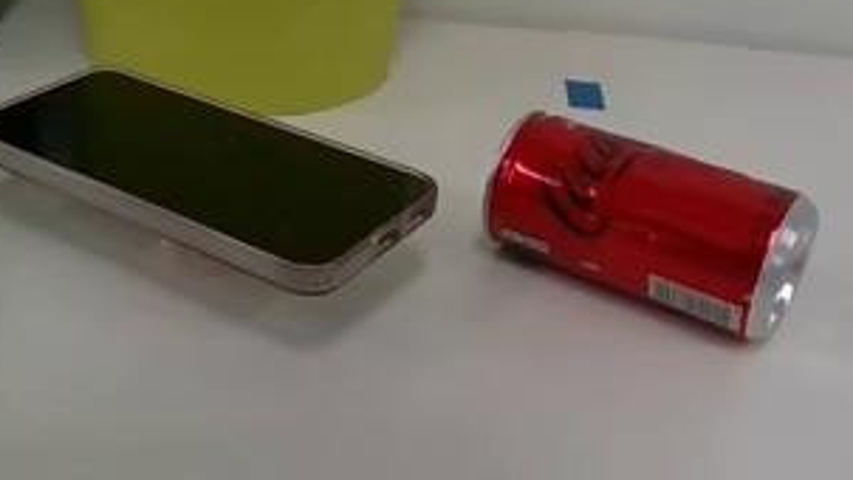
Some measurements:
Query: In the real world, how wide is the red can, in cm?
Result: 5.2
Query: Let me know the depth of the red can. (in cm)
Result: 35.7
